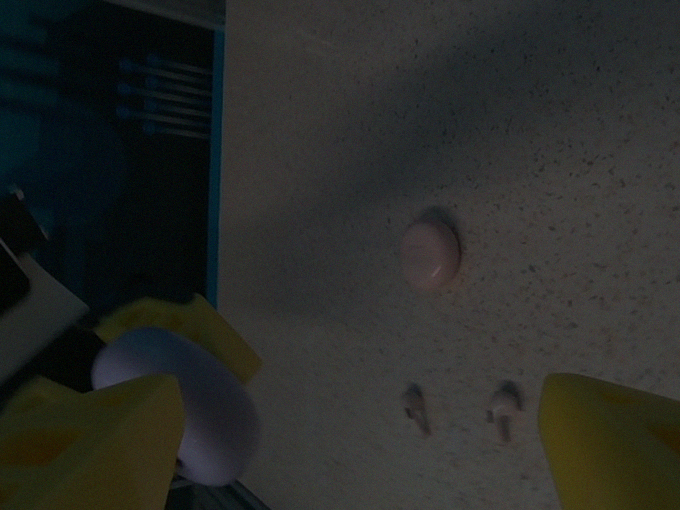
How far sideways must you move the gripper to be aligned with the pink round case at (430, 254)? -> It's 50 mm right.
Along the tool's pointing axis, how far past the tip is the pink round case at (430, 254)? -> 212 mm along the approach axis.
